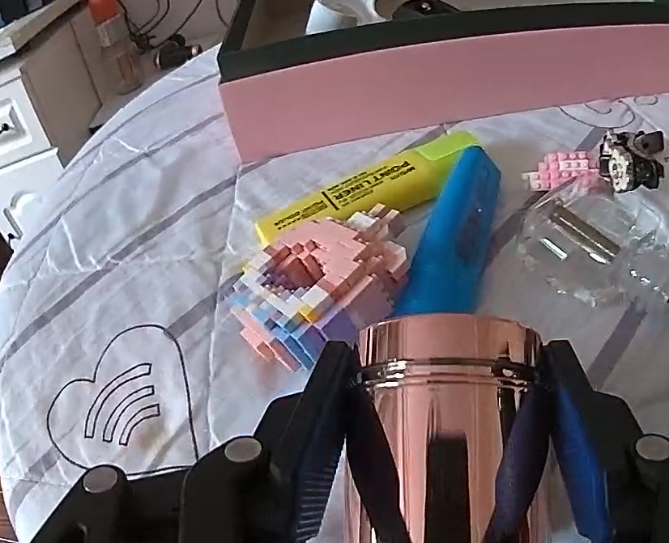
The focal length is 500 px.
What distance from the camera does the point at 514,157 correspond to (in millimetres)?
212

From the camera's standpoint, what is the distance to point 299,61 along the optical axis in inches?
8.54

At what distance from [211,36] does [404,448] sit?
4.502 ft

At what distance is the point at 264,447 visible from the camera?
0.270 feet

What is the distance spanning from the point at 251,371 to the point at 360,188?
0.274 ft

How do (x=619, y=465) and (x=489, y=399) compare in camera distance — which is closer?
(x=619, y=465)

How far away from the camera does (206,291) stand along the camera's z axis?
7.40 inches

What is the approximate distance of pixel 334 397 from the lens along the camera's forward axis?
0.099 meters

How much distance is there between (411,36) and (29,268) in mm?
221

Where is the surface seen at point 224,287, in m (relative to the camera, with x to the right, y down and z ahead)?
(-0.042, 0.007, 0.187)

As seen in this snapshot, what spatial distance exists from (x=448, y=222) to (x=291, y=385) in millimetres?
74

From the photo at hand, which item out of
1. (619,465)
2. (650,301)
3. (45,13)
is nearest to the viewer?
(619,465)

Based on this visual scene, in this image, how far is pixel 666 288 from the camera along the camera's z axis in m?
0.132

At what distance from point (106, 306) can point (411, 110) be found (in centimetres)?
16.9

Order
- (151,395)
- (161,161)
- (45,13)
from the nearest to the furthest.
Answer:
1. (151,395)
2. (161,161)
3. (45,13)

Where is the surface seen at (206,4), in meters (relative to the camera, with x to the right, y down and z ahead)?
(-0.380, -0.697, 1.183)

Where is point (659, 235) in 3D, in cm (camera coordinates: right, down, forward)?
(11.1, -1.1, 14.5)

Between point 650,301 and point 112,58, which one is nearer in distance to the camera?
point 650,301

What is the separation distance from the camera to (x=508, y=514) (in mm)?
83

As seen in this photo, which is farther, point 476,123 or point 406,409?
point 476,123

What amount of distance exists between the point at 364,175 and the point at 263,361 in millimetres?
87

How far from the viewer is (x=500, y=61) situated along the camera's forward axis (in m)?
0.219

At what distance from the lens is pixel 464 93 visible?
23.1 centimetres
